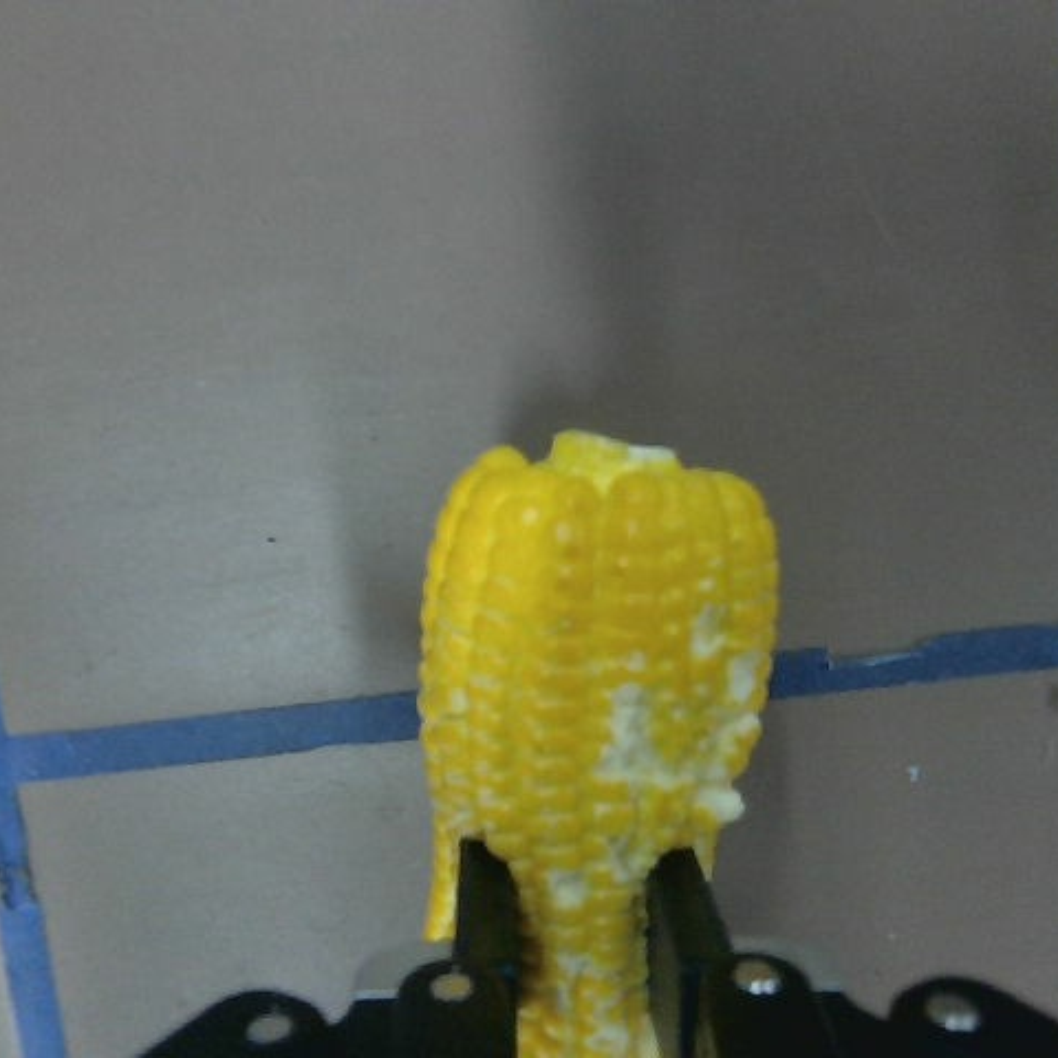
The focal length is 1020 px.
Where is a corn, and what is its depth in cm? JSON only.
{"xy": [602, 585], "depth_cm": 12.8}
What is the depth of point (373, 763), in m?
0.214
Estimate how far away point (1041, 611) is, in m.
0.211
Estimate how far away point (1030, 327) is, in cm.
20.3
